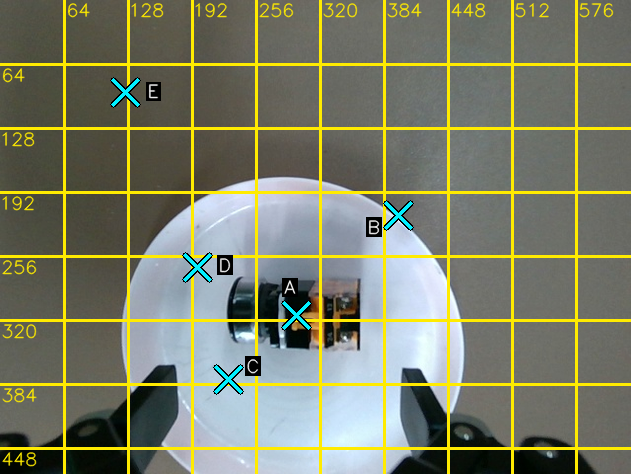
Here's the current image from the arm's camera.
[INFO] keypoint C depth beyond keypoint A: 4 cm
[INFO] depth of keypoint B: 21 cm
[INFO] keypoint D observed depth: 22 cm
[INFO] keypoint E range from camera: 22 cm
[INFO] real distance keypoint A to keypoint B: 8 cm
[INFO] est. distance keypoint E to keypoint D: 11 cm
